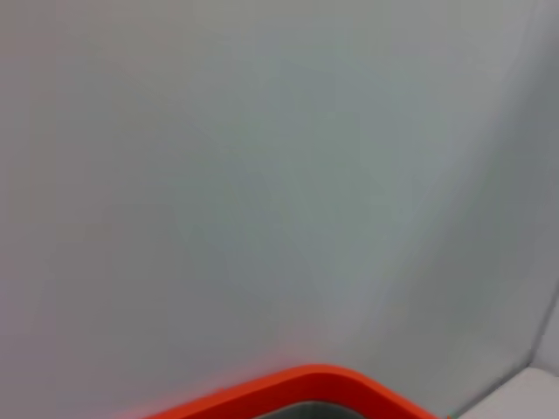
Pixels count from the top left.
Point (197, 381) has a depth from the camera of 307 mm.
Along the camera's viewing axis, point (506, 165) is 494 mm out.
Relative to the camera, point (524, 280) sits at a depth of 645 mm.
The depth gap between point (54, 78) and the farther point (234, 142) is 66 mm.
